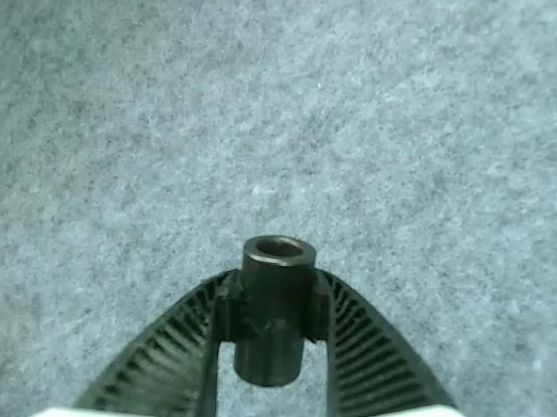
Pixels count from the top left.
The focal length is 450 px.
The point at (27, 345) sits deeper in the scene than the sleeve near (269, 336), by 9 centimeters.
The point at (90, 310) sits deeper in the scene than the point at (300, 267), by 9 centimeters.
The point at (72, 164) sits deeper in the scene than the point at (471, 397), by 8 centimeters.
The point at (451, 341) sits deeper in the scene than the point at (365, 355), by 5 centimeters.
